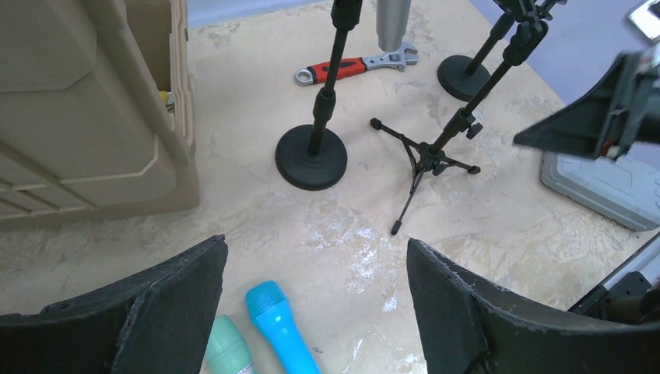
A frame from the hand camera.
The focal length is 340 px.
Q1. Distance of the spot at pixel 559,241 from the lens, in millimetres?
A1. 536 millimetres.

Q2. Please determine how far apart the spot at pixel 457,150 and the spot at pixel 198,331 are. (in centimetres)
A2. About 54.2 centimetres apart.

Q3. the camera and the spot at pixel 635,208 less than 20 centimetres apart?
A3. No

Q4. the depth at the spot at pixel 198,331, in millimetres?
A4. Looks like 113 millimetres.

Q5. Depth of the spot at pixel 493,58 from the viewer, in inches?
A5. The depth is 27.6 inches.

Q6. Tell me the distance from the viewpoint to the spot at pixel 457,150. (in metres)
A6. It's about 0.576 metres away.

